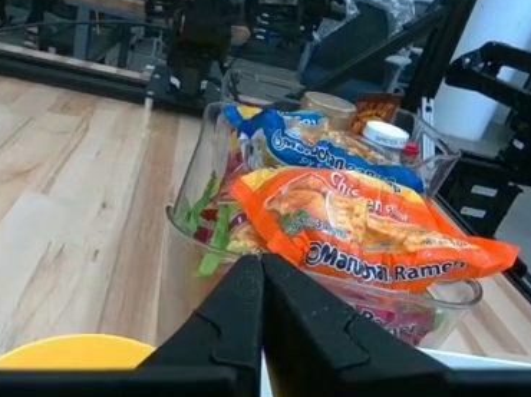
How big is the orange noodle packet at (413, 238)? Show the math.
Actual size ≈ 16.0 cm
Opposite edges: (239, 202), (514, 260)
Apparent size = sqrt((514 - 239)^2 + (260 - 202)^2) = 281 px
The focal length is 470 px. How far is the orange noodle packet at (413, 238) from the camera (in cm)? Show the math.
Distance from the camera = focal length * actual size / apparent size = 470 * 16.0 / 281 = 26.8 cm
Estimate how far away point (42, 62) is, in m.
0.755
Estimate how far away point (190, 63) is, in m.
0.708
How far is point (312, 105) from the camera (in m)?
0.520
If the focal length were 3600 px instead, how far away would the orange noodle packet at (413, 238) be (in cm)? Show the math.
Distance from the camera = focal length * actual size / apparent size = 3600 * 16.0 / 281 = 205.0 cm
